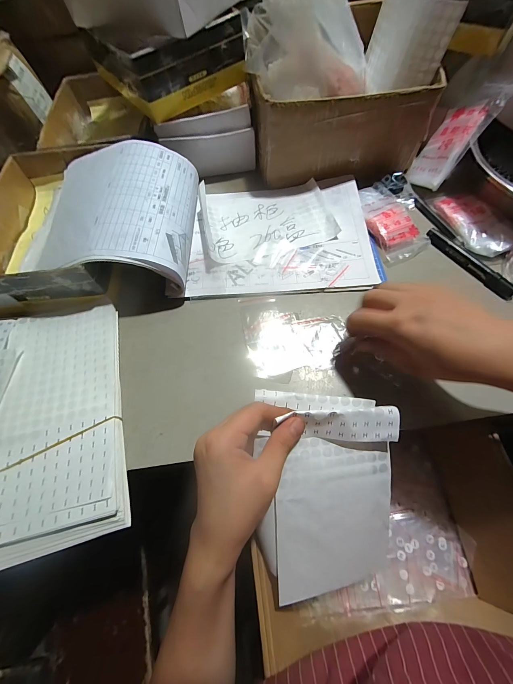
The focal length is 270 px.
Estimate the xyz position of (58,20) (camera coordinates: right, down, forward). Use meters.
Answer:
(-0.356, -0.578, 0.476)

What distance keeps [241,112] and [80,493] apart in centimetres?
54.8

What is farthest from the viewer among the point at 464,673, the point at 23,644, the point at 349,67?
the point at 23,644

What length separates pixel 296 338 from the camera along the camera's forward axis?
337 millimetres

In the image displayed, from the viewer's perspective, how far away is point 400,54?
379mm

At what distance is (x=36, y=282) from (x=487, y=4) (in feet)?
2.20

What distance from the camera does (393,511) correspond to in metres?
0.37

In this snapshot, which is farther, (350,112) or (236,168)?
(236,168)

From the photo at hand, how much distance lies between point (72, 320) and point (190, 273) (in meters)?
0.16

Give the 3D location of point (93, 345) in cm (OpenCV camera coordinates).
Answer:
(-19.7, 0.3, 32.9)

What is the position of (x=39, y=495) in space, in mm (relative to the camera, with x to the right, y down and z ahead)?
(-207, 146, 262)

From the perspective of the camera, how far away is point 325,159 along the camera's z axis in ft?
1.39

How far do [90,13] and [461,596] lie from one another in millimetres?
966

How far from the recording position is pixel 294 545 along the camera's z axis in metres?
0.27

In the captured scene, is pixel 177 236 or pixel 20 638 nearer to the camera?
pixel 177 236

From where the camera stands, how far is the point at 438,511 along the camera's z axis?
0.37m

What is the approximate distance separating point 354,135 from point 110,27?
1.464 ft

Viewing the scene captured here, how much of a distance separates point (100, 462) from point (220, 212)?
1.248ft

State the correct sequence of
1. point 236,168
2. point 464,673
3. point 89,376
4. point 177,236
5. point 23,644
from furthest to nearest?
point 23,644, point 236,168, point 177,236, point 89,376, point 464,673

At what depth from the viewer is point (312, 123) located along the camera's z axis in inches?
14.60

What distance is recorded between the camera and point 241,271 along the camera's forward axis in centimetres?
38.5

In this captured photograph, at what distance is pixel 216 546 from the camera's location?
217 millimetres

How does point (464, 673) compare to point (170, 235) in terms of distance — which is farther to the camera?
point (170, 235)
